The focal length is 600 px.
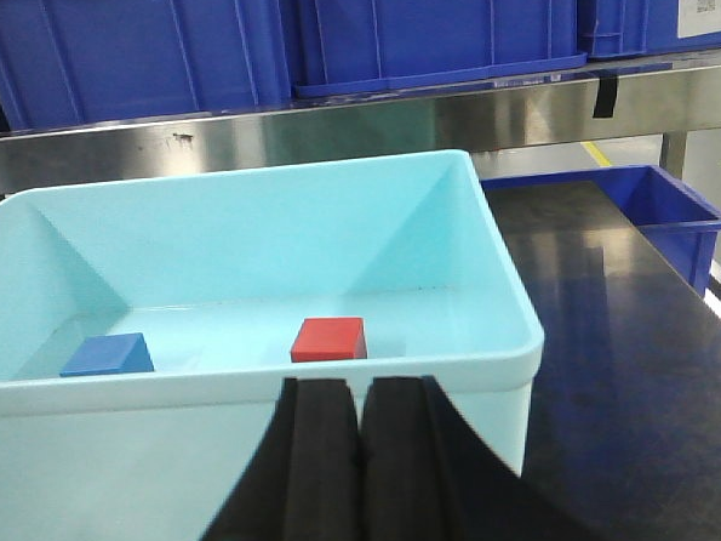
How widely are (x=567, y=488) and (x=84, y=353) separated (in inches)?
10.37

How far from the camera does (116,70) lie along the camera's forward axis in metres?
0.605

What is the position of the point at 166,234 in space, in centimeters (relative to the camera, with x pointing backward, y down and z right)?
(-43.1, -2.6, -14.0)

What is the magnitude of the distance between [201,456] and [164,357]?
0.607ft

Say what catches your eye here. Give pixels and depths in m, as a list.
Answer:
- red cube [327, 339]: 0.325 m
- blue cube [108, 353]: 0.339 m
- pale cyan tub [504, 288]: 0.245 m

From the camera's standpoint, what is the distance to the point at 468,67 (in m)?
0.671

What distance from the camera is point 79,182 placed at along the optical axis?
2.021ft

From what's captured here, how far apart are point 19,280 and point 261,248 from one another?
0.161 meters

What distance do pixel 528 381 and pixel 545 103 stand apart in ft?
1.398

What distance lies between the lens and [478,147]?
58.5cm

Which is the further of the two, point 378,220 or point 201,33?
point 201,33

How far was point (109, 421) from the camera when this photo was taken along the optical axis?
21.7 centimetres

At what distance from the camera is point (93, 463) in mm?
227

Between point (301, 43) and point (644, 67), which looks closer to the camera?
point (644, 67)

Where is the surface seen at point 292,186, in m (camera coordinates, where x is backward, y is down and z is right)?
(-0.407, -0.058, -0.046)

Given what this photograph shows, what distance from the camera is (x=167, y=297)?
17.81 inches

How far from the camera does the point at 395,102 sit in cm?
57.3

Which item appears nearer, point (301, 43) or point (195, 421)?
point (195, 421)
